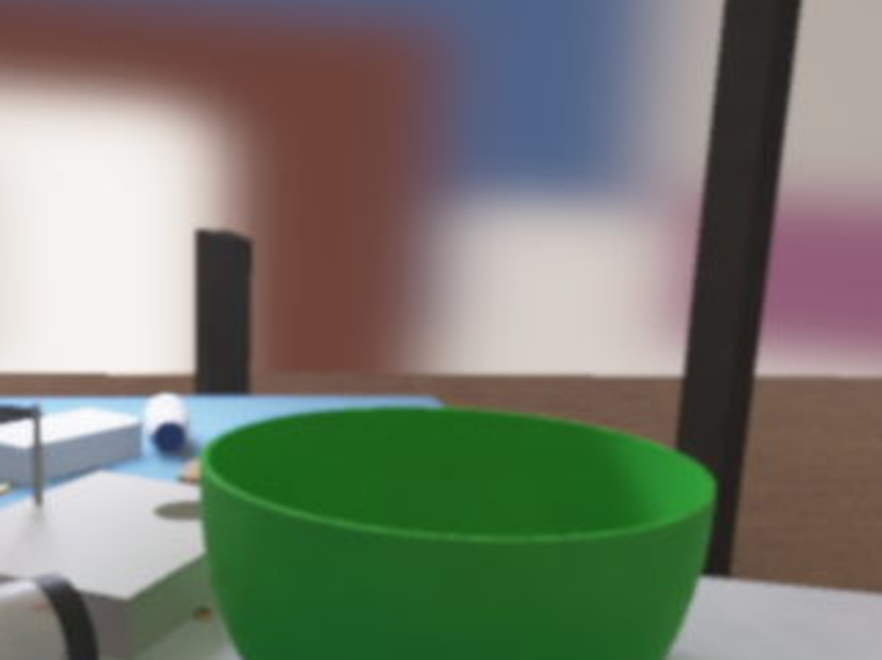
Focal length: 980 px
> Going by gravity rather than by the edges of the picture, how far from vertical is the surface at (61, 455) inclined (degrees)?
1
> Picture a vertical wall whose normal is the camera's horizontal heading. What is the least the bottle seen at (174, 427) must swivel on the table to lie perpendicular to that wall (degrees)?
17
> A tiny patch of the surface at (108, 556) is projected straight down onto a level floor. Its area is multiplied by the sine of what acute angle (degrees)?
90
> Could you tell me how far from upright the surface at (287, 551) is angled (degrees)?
2
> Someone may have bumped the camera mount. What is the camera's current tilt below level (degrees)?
7
